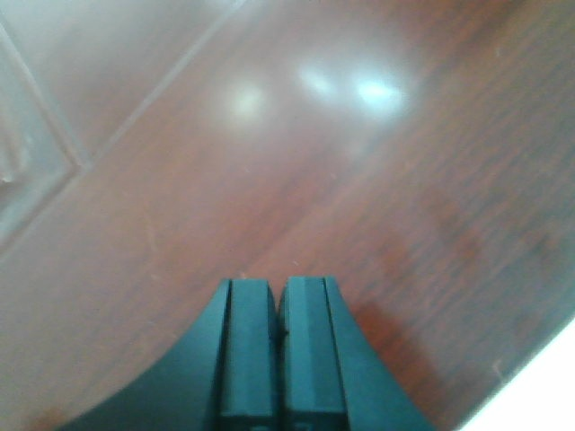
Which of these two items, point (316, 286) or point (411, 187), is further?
point (411, 187)

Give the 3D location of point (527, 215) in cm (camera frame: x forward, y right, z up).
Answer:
(17.7, 9.9, -0.7)

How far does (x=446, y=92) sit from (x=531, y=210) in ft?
0.203

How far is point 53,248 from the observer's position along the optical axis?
0.792ft

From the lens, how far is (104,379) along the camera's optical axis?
215mm

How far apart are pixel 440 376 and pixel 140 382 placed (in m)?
0.143

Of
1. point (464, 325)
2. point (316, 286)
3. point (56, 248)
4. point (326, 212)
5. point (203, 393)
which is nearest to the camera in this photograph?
point (203, 393)

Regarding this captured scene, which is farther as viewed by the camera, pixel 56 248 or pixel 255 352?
pixel 56 248

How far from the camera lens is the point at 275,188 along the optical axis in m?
0.213

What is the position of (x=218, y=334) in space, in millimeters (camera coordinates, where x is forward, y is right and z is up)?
(85, -11, -26)

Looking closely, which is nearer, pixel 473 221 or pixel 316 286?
pixel 316 286

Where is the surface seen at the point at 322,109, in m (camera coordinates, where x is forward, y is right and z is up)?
(0.216, 0.022, 0.042)

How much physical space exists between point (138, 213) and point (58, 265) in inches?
2.06

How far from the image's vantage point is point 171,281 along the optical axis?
21.6 cm

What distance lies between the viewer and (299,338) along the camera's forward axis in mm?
85

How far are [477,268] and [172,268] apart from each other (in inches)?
5.41

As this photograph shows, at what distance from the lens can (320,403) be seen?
6.9cm

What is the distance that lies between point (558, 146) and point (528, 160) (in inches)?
0.47

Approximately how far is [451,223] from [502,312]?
3.9cm

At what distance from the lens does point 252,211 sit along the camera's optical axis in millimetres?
214

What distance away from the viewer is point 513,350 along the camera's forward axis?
0.563ft

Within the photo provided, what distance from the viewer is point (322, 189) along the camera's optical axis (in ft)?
0.672

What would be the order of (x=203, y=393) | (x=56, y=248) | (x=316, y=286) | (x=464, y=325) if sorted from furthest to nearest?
(x=56, y=248) > (x=464, y=325) > (x=316, y=286) > (x=203, y=393)
